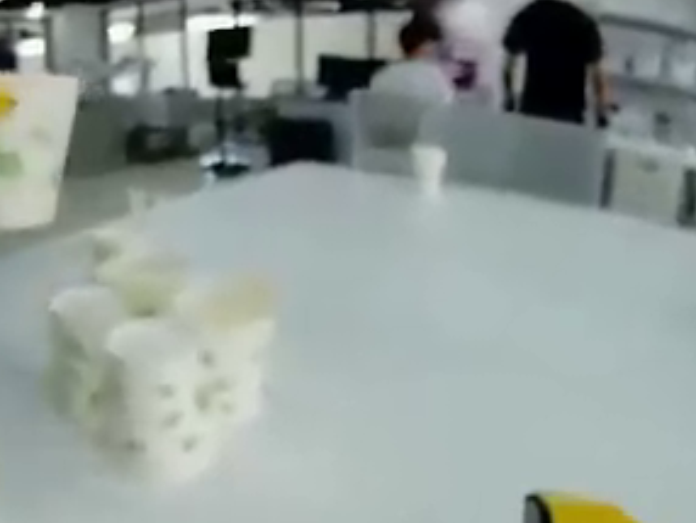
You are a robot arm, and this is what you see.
The camera sees the point at column 76, row 164 at a depth of 177.0 inches.
The point at column 149, row 93 appears at a camera distance of 198.3 inches.
The nearer to the camera, of the point at column 215, row 451 and the point at column 390, row 169, is the point at column 215, row 451.
From the viewpoint of this photo, the point at column 337, row 297 is 20.9 inches away.
